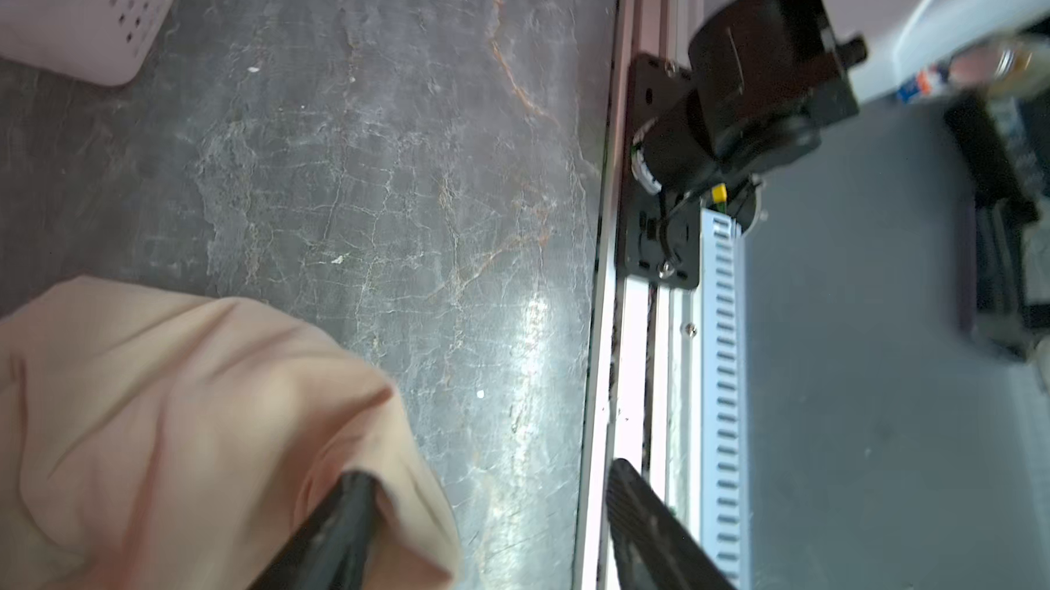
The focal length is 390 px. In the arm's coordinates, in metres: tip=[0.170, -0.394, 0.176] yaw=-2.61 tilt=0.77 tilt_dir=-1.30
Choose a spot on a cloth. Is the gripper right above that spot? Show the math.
Cloth: pixel (154, 424)
Where the gripper would land: (422, 418)
Offset right in the picture ≈ -0.116 m
Offset up in the picture ≈ 0.007 m
Picture right, in the arm's axes = (cos(yaw), sin(yaw)) = (cos(-2.61), sin(-2.61)) = (-0.862, -0.507)
Picture up, in the arm's axes = (-sin(yaw), cos(yaw)) = (0.507, -0.862)
Move = offset right × picture right + offset up × picture up = -0.116 × (-0.862, -0.507) + 0.007 × (0.507, -0.862) = (0.104, 0.053) m
New position = tip + move = (0.170, -0.394) + (0.104, 0.053) = (0.274, -0.341) m
Length of the move = √(0.104² + 0.053²) = 0.117 m
Lined up (within 0.02 m)? 0.117 ≥ 0.02, so no
